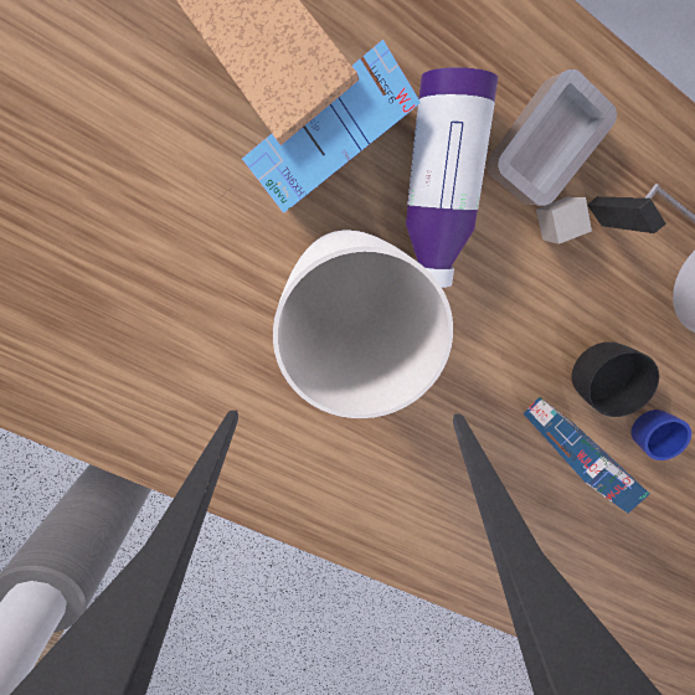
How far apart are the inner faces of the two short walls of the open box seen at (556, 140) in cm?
6.4 centimetres
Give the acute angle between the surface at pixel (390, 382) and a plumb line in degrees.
1°
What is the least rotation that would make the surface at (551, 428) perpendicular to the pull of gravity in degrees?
90°
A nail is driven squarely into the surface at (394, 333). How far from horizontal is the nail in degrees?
3°
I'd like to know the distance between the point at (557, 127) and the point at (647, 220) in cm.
9.5 centimetres
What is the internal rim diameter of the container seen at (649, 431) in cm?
3.8 centimetres
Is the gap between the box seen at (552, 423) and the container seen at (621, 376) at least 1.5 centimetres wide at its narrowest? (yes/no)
yes
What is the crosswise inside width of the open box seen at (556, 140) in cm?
3.7 centimetres
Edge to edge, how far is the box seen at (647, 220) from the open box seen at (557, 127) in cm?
3.5 centimetres
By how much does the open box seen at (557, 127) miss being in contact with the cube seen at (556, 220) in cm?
0.5 centimetres
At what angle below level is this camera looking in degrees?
70°
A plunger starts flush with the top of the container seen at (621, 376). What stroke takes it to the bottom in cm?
2.9 centimetres
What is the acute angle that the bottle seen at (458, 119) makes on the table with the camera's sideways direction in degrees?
86°
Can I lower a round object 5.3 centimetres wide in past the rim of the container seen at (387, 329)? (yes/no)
yes
